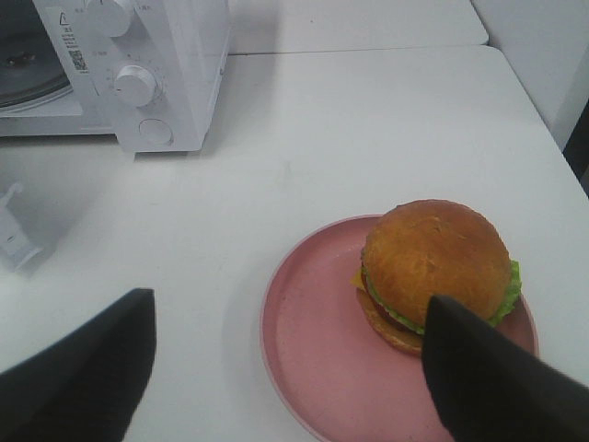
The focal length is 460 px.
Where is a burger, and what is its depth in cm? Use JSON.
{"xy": [434, 274], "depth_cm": 29.5}
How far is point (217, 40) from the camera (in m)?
0.598
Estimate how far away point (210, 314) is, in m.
0.390
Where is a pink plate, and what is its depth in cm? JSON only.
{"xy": [313, 342], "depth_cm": 36.0}
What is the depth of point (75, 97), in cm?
53.5
